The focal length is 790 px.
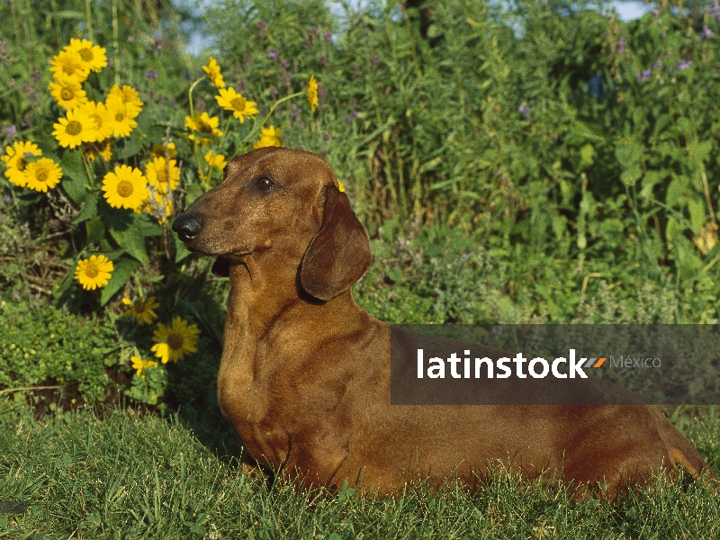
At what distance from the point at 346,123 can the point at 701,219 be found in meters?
2.47

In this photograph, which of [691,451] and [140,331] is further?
[140,331]

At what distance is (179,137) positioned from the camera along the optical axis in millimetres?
4052

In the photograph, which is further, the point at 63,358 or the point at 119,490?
the point at 63,358

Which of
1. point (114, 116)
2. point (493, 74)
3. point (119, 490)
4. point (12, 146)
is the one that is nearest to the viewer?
point (119, 490)

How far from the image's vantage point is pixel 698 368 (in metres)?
4.45

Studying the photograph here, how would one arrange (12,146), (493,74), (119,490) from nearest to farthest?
(119,490) < (12,146) < (493,74)

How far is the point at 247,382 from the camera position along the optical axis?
2.71 metres

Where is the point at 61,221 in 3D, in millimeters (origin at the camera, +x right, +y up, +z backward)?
(-1582, 255, -4166)

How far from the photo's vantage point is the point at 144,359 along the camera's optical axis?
3.99 m

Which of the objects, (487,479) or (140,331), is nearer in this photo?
(487,479)

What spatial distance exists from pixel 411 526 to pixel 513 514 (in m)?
0.38

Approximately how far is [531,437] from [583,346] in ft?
6.18

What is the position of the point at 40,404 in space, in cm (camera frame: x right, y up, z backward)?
(-161, -68, -396)

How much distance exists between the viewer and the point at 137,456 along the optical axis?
3212 millimetres

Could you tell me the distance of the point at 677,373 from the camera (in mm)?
4466

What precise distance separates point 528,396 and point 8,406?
2.53 meters

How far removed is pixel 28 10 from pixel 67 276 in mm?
2764

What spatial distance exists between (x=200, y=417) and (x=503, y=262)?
2.33 m

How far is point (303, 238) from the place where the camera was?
275 centimetres

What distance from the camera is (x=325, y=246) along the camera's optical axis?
8.65 ft

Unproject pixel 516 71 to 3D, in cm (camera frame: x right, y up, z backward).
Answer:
(110, 140, -560)

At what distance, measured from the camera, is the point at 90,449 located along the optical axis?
10.6ft
